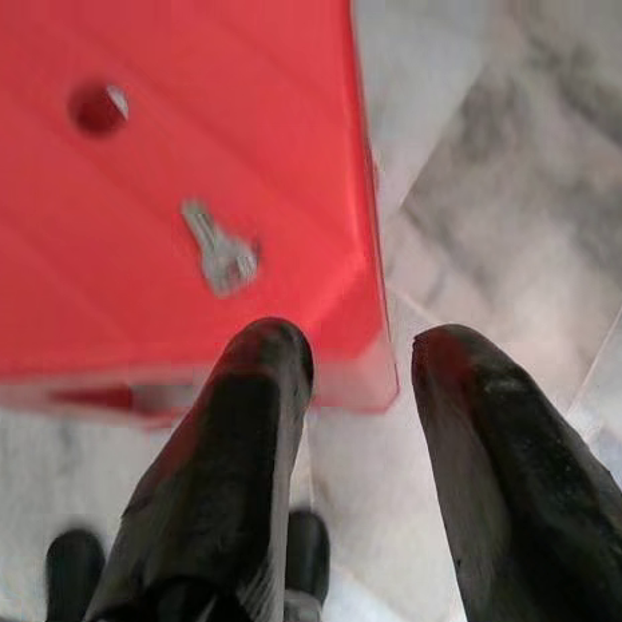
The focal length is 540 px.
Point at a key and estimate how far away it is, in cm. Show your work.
Pixel: (230, 261)
Edge pixels: (200, 204), (241, 286)
Span in pixels = sqrt((241 - 200)**2 + (286 - 204)**2) = 92 px
Real span ~ 4.7 cm
Distance = focal length * real span / span in pixels = 540 * 4.7 / 92 = 27.6 cm
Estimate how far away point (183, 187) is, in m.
0.267
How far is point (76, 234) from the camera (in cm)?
26.4
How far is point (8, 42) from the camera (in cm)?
28.2
